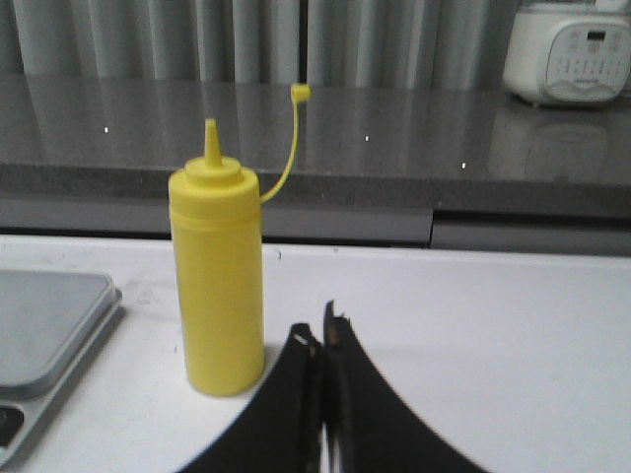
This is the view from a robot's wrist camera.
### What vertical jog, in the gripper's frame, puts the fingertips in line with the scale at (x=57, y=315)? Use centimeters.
Down 14.2 cm.

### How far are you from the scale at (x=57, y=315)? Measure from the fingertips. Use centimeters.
36.3 cm.

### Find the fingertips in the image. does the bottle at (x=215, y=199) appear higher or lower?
Higher.

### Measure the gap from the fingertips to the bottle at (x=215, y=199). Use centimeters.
21.4 cm.

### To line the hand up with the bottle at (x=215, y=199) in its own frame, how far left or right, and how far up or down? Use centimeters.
Left 6.7 cm / down 2.4 cm.

